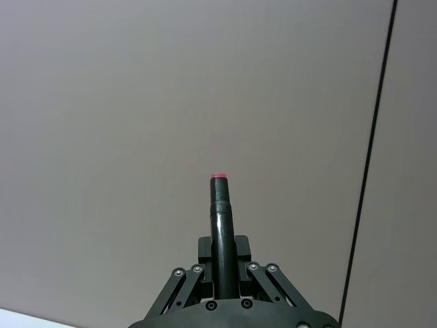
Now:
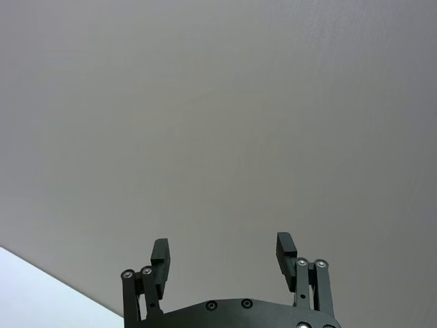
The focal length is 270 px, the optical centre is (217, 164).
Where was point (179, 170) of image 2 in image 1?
[114, 206]
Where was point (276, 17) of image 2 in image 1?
[163, 78]
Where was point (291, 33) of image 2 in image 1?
[176, 89]
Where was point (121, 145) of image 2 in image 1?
[61, 194]
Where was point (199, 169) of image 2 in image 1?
[129, 203]
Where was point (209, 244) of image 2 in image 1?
[150, 259]
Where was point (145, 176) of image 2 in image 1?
[87, 216]
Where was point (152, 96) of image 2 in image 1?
[78, 150]
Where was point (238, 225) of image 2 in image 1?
[168, 241]
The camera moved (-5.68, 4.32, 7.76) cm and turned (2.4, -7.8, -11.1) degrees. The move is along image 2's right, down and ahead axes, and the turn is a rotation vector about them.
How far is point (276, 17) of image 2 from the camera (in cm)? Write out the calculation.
Same point in image 1: (163, 78)
Lens distortion: small
With the camera's turn undone = (163, 78) rotated by (-2.4, 7.8, 11.1) degrees = (217, 86)
Parallax in y = 86 - 17 = 69 px
Pixels from centre = 86 - 164 = -78 px
Depth = (focal length * move down - pixels from centre * move ahead) / parallax = (270 * 4.32 - (-78) * 7.76) / 69 = (1166.4 - (-605.28)) / 69 = 1771.68 / 69 = 25.7 cm
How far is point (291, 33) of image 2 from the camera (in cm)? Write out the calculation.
Same point in image 1: (176, 89)
Lens distortion: small
With the camera's turn undone = (176, 89) rotated by (-2.4, 7.8, 11.1) degrees = (227, 99)
Parallax in y = 99 - 33 = 66 px
Pixels from centre = 99 - 164 = -65 px
Depth = (focal length * move down - pixels from centre * move ahead) / parallax = (270 * 4.32 - (-65) * 7.76) / 66 = (1166.4 - (-504.4)) / 66 = 1670.8 / 66 = 25.3 cm
